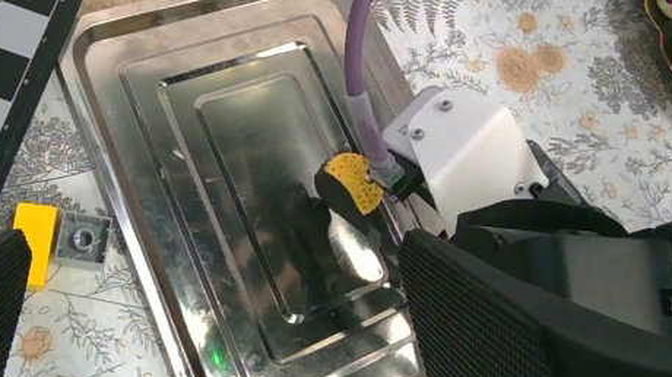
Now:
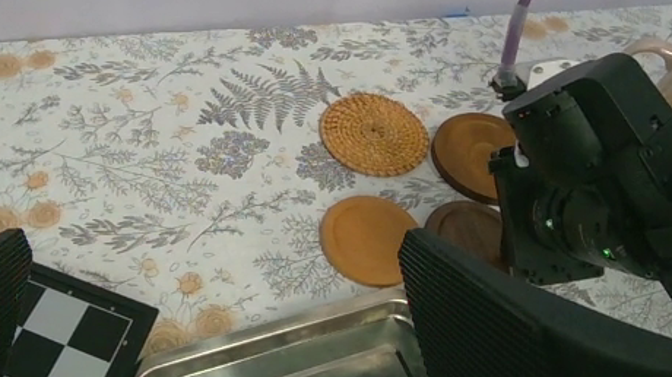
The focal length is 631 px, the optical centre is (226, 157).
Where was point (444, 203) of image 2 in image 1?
out of view
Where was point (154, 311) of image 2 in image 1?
out of view
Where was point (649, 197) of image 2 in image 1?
moved
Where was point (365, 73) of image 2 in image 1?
out of view
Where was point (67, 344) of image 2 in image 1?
out of view
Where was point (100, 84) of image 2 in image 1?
out of view
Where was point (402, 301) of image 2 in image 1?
out of view
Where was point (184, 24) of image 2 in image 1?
out of view
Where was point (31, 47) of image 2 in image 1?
out of view
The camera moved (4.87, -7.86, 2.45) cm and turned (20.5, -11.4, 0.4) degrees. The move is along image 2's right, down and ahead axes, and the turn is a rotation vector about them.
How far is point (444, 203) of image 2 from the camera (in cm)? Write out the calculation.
In image 1: out of view, so can't triangulate
Depth by eye ≈ 57.6 cm
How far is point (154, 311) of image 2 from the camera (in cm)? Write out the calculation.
In image 1: out of view, so can't triangulate
Depth by eye ≈ 47.0 cm
